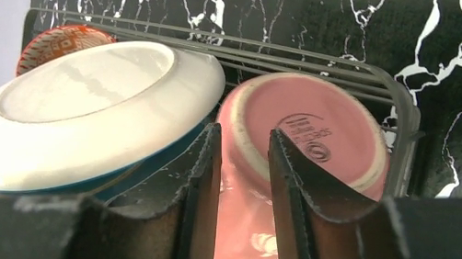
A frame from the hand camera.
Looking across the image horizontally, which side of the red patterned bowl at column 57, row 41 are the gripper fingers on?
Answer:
right
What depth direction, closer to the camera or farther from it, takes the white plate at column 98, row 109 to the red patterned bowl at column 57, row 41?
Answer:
farther
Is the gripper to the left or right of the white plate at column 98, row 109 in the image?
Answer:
right
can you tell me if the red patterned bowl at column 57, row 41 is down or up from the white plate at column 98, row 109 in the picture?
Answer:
up
